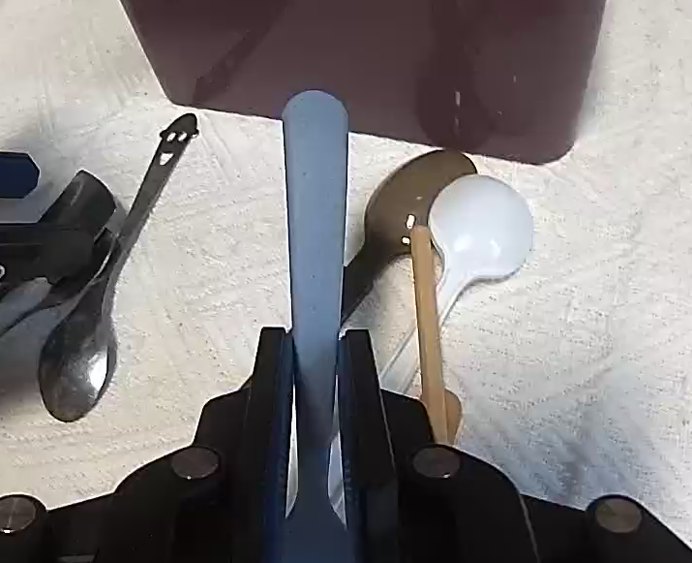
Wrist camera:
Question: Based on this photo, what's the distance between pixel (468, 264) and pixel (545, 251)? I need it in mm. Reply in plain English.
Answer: The direct distance between pixel (468, 264) and pixel (545, 251) works out to 26 mm.

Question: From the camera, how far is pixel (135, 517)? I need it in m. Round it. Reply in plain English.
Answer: Pixel (135, 517) has a depth from the camera of 0.07 m.

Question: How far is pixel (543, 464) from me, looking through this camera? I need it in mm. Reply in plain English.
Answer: Relative to the camera, pixel (543, 464) sits at a depth of 151 mm.

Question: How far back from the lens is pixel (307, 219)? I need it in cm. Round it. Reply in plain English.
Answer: In this image, the depth of pixel (307, 219) is roughly 10 cm.

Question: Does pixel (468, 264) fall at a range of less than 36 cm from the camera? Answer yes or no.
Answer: yes

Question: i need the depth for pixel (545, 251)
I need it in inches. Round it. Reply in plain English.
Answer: Seen from the camera, pixel (545, 251) lies at a depth of 7 in.

